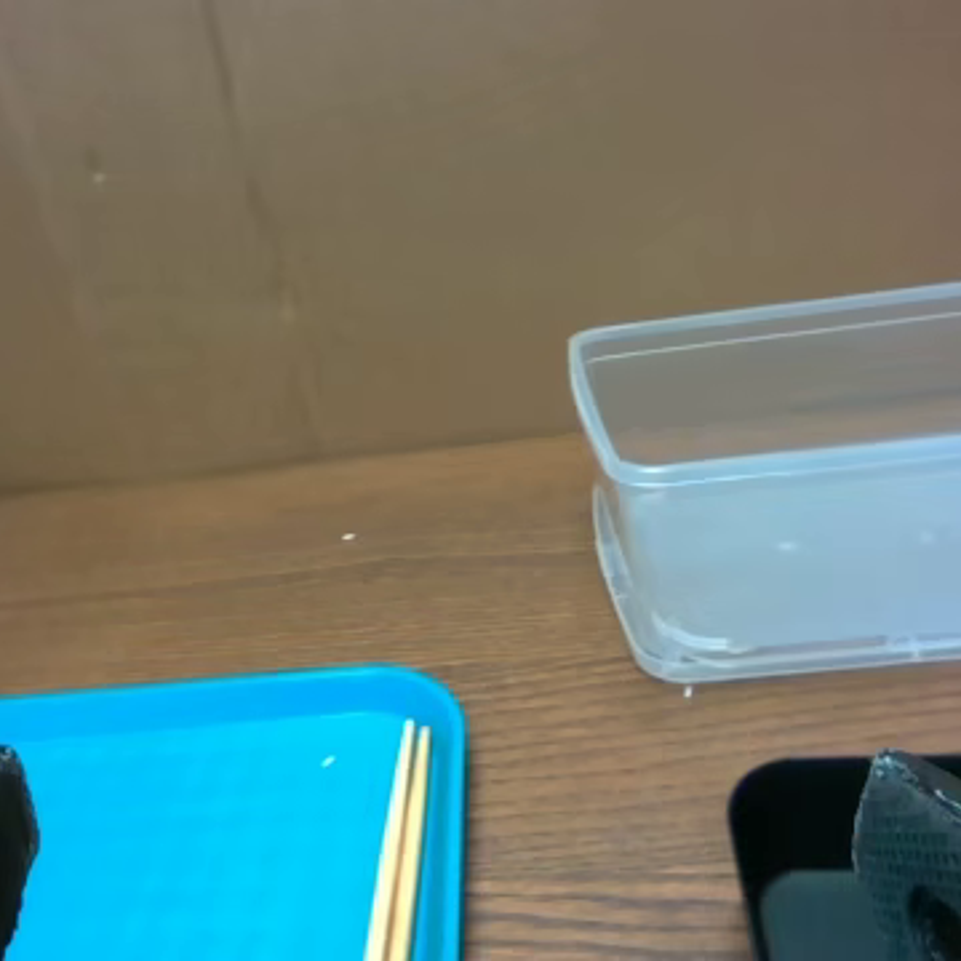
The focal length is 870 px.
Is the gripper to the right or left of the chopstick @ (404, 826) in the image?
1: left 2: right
2

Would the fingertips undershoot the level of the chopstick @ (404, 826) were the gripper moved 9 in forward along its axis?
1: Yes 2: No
2

